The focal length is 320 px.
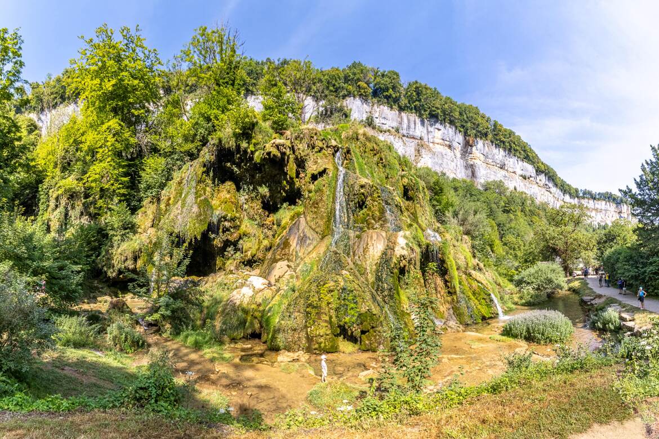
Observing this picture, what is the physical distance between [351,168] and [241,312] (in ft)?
40.4

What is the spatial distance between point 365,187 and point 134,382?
48.9 feet

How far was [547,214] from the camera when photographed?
53.2 metres

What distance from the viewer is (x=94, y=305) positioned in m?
15.5

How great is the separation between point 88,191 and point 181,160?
20.8 ft

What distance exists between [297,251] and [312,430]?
1172 centimetres

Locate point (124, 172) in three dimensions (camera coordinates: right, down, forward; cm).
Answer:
(-1577, -362, 2472)

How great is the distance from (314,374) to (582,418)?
7.31 meters

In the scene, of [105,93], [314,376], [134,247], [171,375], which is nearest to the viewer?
[171,375]

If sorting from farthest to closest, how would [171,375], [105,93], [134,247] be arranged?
[105,93] > [134,247] > [171,375]

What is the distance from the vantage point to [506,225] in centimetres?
6844

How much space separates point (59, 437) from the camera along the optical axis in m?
4.08

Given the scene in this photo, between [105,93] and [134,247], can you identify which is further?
[105,93]

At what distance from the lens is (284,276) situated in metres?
15.7

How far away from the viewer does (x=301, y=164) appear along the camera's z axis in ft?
70.2

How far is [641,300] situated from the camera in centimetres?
1742

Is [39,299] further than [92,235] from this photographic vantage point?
No

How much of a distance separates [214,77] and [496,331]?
87.2 ft

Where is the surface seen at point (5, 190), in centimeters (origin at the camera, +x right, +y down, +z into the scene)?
(-1522, -136, 1506)

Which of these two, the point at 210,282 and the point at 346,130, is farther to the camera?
the point at 346,130

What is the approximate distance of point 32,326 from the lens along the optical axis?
6070 millimetres

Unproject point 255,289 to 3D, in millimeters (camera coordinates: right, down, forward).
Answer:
(-3517, 3328, 15352)

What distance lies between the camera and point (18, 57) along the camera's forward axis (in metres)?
16.1
